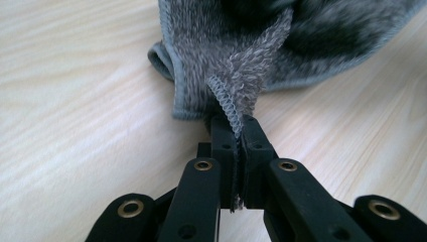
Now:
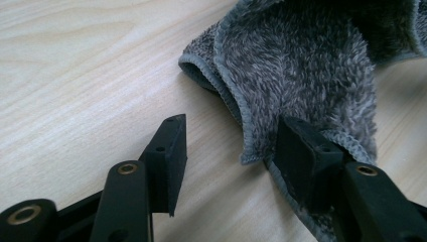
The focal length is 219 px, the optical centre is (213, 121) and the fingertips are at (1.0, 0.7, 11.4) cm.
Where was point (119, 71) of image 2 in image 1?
[104, 108]
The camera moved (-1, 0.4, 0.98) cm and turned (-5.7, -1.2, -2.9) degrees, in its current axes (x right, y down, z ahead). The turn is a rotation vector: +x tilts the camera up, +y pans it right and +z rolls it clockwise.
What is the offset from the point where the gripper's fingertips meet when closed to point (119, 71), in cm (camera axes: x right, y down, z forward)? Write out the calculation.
Same point in image 1: (104, 108)
Lens distortion: small
With the camera's turn undone = (104, 108) rotated by (5.7, 1.2, 2.9) degrees = (110, 81)
Disparity in y = 81 - 71 = 10 px
Pixels from centre = 81 - 121 = -40 px
Depth = (focal length * move down - pixels from centre * move ahead) / disparity = (219 * 0.4 - (-40) * 0.98) / 10 = (87.6 - (-39.2)) / 10 = 126.8 / 10 = 12.7 cm
Right of the camera = (x - centre x) * depth / focal length = (119 - 213) * 12.7 / 219 = -5.5 cm
Down from the camera = (y - centre y) * depth / focal length = (71 - 121) * 12.7 / 219 = -2.9 cm
From the fingertips = (right, down, depth) - fingertips = (-5.5, -2.9, 12.7) - (1.0, 0.7, 11.4) = (-6.5, -3.6, 1.3) cm
Is that point where the fingertips would close? no
